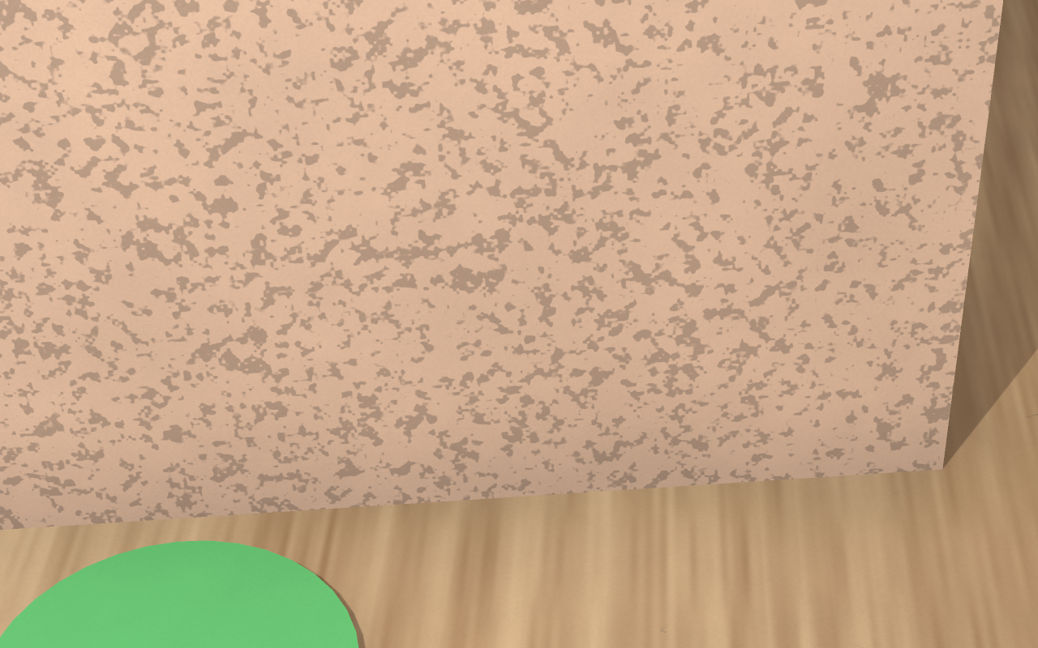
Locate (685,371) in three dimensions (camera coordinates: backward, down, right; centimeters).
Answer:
(-49.1, 1.2, 4.3)

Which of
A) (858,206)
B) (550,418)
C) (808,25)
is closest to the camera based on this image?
(808,25)

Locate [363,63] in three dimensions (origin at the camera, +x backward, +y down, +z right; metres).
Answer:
(-0.431, -0.059, -0.035)

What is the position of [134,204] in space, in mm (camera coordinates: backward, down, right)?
(-451, -28, -91)

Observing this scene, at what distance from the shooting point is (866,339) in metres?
0.488

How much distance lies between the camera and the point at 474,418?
49.7 cm

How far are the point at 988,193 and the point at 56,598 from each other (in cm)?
32.2

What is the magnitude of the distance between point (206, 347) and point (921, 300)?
0.591ft

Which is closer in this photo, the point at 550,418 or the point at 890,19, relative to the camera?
the point at 890,19

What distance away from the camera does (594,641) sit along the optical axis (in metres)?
0.472

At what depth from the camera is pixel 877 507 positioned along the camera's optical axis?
506 mm

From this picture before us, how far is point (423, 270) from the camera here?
0.467 metres

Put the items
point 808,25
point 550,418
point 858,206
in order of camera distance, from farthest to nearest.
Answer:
point 550,418 > point 858,206 > point 808,25

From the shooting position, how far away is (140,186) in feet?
1.471

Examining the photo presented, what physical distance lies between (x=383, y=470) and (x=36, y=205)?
117mm

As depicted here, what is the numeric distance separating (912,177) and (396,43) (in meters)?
0.128

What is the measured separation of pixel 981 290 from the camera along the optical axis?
579 millimetres

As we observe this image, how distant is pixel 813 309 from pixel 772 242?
24mm

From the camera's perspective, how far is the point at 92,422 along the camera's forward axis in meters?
0.491

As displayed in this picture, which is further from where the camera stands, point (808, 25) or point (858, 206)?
point (858, 206)

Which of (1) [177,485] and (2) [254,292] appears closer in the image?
(2) [254,292]

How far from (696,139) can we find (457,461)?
114 mm

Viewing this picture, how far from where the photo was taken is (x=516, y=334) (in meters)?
0.481
